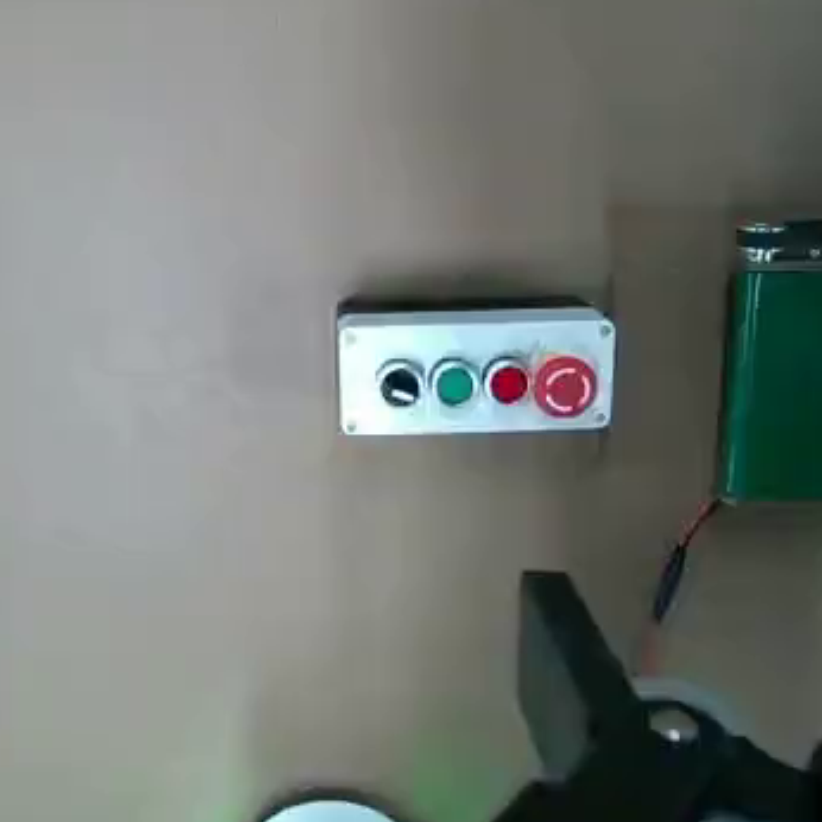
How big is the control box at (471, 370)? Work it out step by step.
True span ≈ 17.1 cm
Edge pixels: (338, 374), (613, 367)
Span in pixels = √((613 - 338)² + (374 - 367)²) = 275 px
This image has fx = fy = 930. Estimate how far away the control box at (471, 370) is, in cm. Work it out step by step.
Depth = focal length × true span / span in pixels = 930 × 17.1 / 275 = 57.8 cm
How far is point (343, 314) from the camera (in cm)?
63.3
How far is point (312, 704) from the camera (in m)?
0.701
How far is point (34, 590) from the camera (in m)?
0.681
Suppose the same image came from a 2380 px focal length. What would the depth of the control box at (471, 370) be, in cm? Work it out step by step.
Depth = focal length × true span / span in pixels = 2380 × 17.1 / 275 = 148.0 cm
